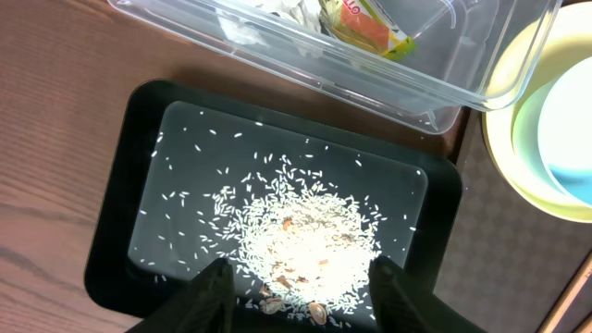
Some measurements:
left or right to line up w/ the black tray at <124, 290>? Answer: left
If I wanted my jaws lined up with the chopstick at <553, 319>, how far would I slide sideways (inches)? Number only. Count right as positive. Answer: +9.3
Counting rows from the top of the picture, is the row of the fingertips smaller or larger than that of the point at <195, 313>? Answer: Smaller.
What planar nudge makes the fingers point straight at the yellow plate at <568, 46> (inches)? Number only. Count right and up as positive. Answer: [+9.4, +2.0]
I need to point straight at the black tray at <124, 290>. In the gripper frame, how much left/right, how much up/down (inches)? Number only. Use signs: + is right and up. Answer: [-6.0, -5.5]
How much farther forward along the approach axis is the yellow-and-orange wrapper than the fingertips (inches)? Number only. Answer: 8.3
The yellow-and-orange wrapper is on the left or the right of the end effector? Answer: right
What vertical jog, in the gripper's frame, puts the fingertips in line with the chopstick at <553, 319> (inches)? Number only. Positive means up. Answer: -6.9
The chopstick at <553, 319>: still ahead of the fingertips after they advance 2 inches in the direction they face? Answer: Yes.
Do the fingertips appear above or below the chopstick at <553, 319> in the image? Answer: Above.
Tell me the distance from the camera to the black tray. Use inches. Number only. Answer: 10.3
